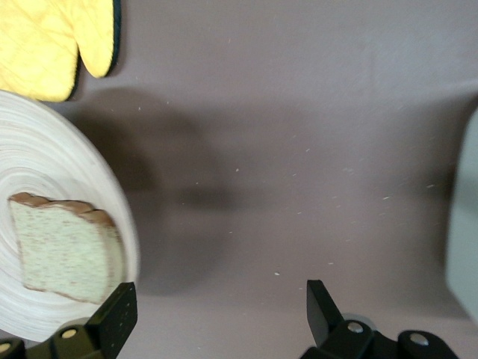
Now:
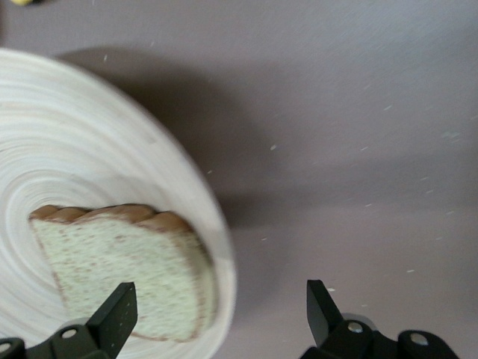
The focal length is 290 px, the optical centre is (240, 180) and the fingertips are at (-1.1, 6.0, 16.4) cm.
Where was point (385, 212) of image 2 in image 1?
[310, 219]
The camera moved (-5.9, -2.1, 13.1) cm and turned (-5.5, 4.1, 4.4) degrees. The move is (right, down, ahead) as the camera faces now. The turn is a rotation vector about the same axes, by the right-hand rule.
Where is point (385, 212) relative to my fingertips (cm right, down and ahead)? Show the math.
Same point in image 1: (310, 219)
Lens distortion: small
Without the rotation = (310, 219) rotated by (5.5, -4.1, -4.4) degrees = (290, 186)
Disparity in x = 290 - 385 = -95 px
Pixels from centre = 290 - 240 = 50 px
Depth = (focal length × move right - pixels from centre × move ahead) / disparity = (290 × (-5.9) - 50 × 13.1) / (-95) = (-1711 - 655) / (-95) = -2366 / (-95) = 24.9 cm
Right of the camera = (x - centre x) × depth / focal length = (385 - 240) × 24.9 / 290 = 12.4 cm
Down from the camera = (y - centre y) × depth / focal length = (212 - 180) × 24.9 / 290 = 2.7 cm
From the fingertips = (right, down, depth) - fingertips = (12.4, 2.7, 24.9) - (-1.1, 6.0, 16.4) = (13.5, -3.3, 8.5) cm
Between the fingers? no
